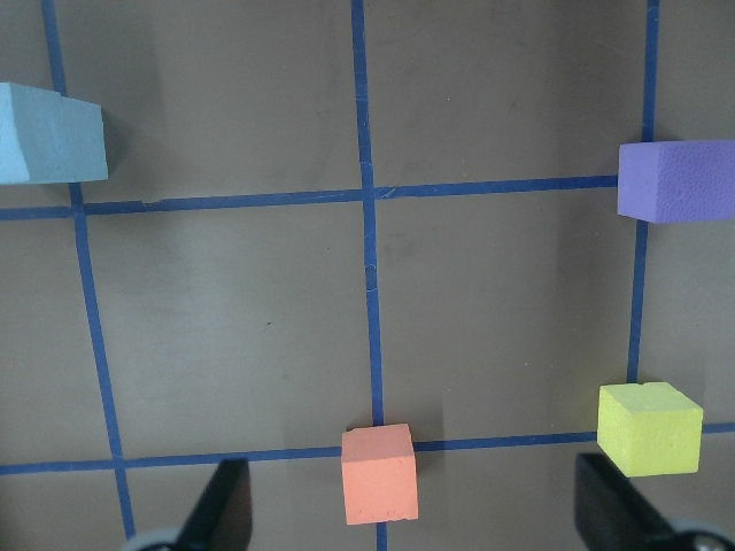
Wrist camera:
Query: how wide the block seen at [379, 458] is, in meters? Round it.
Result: approx. 0.06 m
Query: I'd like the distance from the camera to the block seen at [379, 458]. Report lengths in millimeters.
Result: approx. 437 mm
